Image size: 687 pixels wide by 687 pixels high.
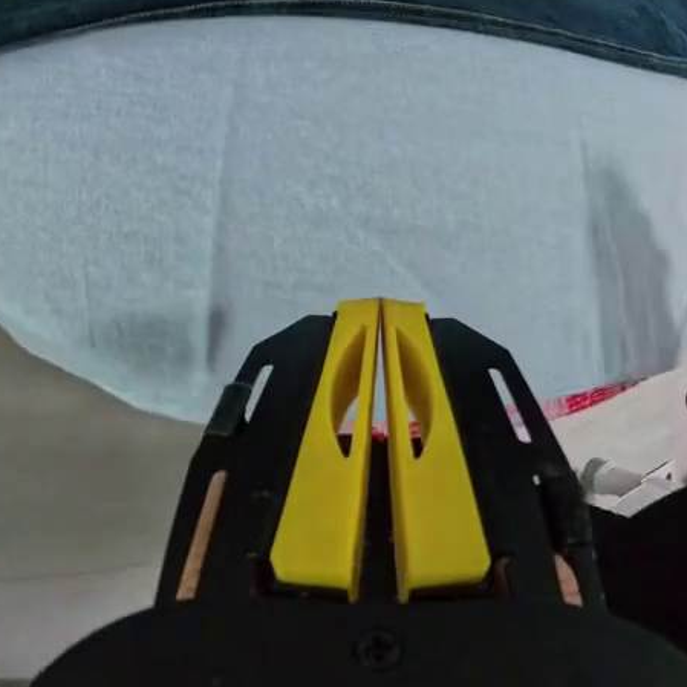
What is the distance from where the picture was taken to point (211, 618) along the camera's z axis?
5.2cm

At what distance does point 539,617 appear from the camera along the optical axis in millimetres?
49

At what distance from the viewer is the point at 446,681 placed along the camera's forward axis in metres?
0.044

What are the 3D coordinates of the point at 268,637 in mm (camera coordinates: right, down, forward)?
(-11, 39, 50)

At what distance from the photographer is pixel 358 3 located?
0.145m

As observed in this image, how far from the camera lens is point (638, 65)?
0.667 ft

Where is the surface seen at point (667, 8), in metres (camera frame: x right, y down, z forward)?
(0.265, -0.275, 0.222)

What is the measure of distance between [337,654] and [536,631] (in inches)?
1.04

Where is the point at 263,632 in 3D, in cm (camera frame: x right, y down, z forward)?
(-1.1, 3.9, 5.1)

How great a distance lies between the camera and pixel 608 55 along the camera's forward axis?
0.193m

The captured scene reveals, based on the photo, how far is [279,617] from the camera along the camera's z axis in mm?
52

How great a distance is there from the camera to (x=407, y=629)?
5.0 centimetres

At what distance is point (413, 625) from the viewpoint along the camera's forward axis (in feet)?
0.166
